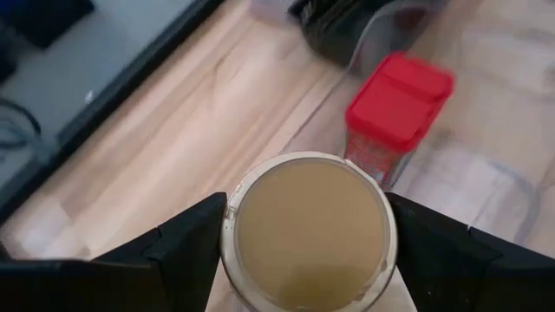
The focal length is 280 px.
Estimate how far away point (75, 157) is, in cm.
30.7
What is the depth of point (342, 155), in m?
0.257
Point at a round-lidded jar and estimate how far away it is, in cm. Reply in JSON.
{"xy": [305, 233], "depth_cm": 9.2}
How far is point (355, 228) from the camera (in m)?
0.092
